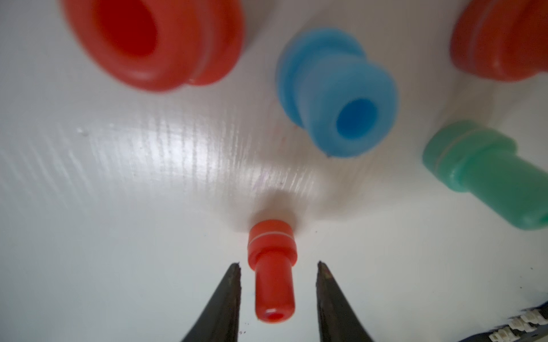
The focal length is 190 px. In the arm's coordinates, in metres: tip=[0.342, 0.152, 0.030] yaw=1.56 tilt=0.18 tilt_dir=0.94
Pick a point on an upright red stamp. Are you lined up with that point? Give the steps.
Upright red stamp: pixel (271, 243)
Where the gripper would land: (279, 276)
Error right in the image ≈ -0.003 m
Error up in the image ≈ 0.013 m
Image right, in the arm's axes = (cos(yaw), sin(yaw)) = (cos(1.56), sin(1.56)) = (0.011, 1.000)
Image up, in the arm's axes = (-sin(yaw), cos(yaw)) = (-1.000, 0.011)
Move = error right × image right + error up × image up = -0.003 × (0.011, 1.000) + 0.013 × (-1.000, 0.011) = (-0.013, -0.003) m
Goal = tip + move = (0.342, 0.152) + (-0.013, -0.003) = (0.329, 0.149) m
Length of the move = √((-0.013)² + (-0.003)²) = 0.013 m
Lined up (within 0.02 m)? 0.013 < 0.02, so yes
